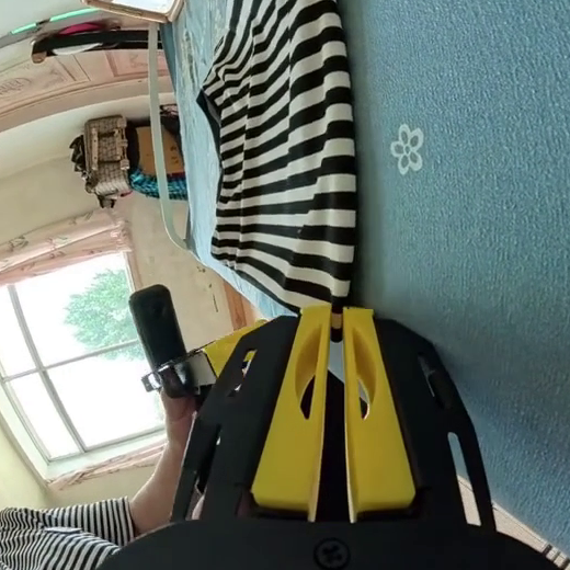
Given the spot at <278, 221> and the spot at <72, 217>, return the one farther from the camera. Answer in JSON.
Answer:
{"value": "spot at <72, 217>"}
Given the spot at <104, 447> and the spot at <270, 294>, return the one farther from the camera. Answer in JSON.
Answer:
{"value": "spot at <104, 447>"}
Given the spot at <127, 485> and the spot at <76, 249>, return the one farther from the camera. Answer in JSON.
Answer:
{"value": "spot at <127, 485>"}
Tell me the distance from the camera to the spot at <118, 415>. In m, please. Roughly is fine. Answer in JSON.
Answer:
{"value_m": 3.5}
